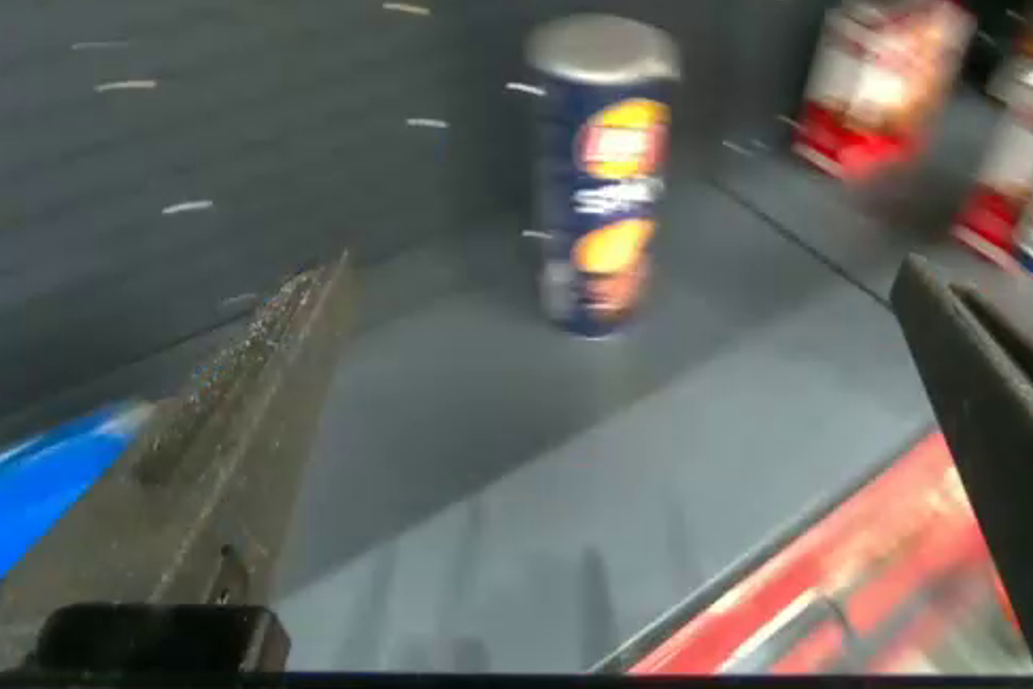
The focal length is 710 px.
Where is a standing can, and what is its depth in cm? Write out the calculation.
Position in the image: (604, 179)
Opposite edges: (603, 15), (603, 334)
Span in the image = 334 - 15 = 319 px
Actual span: about 20.4 cm
Distance from the camera = focal length * actual span / span in the image = 710 * 20.4 / 319 = 45.4 cm
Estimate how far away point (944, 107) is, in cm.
70.0
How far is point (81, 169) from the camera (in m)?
0.350
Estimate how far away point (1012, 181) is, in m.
0.532
